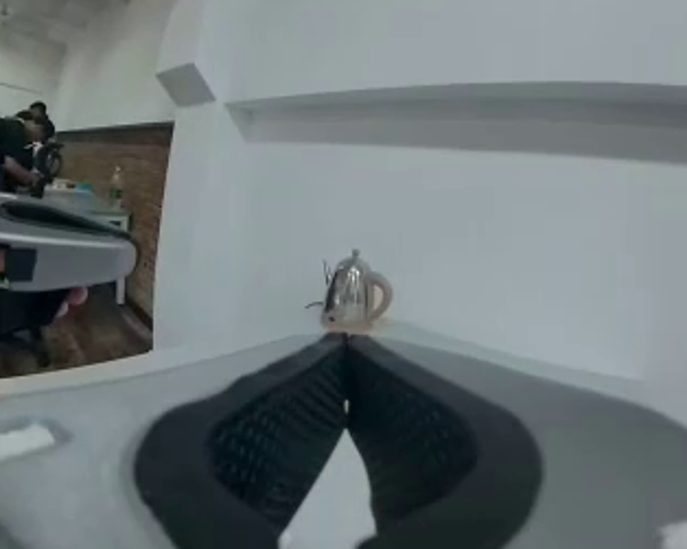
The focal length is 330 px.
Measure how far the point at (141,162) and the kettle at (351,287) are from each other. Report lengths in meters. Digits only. 1.88
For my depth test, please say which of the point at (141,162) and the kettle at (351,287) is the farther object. point at (141,162)
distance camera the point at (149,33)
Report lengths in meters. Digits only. 1.66
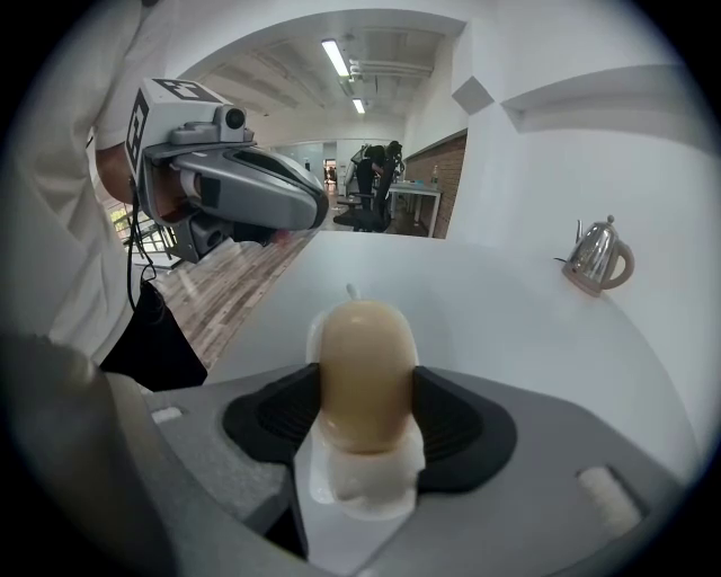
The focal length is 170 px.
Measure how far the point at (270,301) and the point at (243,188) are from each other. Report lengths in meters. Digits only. 0.16
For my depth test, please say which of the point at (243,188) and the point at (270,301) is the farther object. point at (270,301)
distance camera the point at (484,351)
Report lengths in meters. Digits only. 0.17
